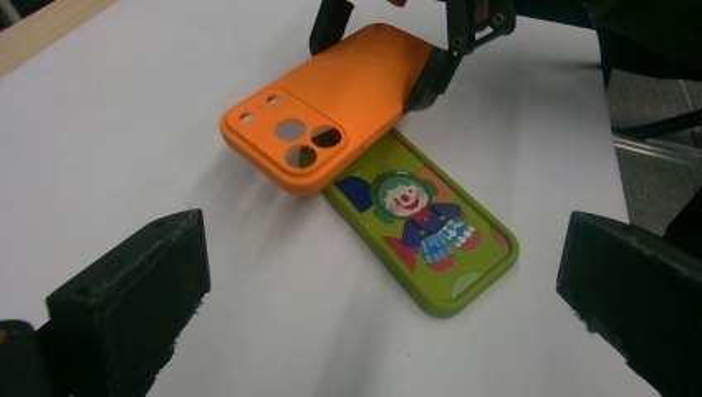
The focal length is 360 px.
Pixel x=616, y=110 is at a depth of 148.6 centimeters.
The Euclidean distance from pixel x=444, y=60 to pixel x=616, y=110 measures 169.4 centimeters.
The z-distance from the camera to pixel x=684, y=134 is 138.7 centimeters.
